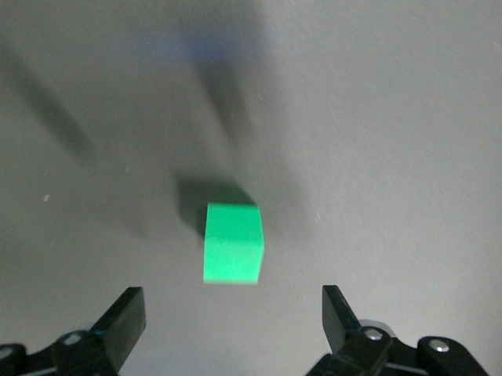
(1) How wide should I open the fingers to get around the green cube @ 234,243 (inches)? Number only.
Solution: 1.4
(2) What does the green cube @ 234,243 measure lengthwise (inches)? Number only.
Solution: 2.0
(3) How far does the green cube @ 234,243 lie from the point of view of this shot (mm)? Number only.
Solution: 181
